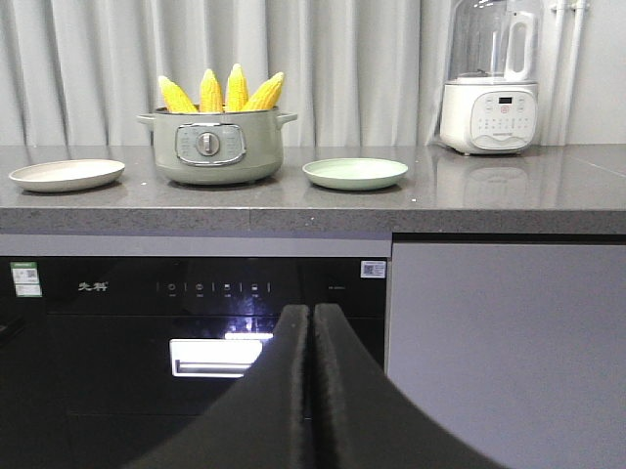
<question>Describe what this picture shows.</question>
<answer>A grey-green pot with ears of corn sticking out of it sits on a dark speckled counter between two shallow dishes, with a white blender-like appliance to the right and black and grey panels below.</answer>
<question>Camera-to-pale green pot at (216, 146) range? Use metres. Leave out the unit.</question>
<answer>0.834</answer>
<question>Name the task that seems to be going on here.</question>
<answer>cooking or serving corn</answer>
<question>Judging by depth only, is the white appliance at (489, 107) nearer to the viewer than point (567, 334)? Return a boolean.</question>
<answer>False</answer>
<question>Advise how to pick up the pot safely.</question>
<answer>hold both side handles, keep it level</answer>
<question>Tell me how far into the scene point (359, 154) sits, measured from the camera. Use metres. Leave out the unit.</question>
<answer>1.214</answer>
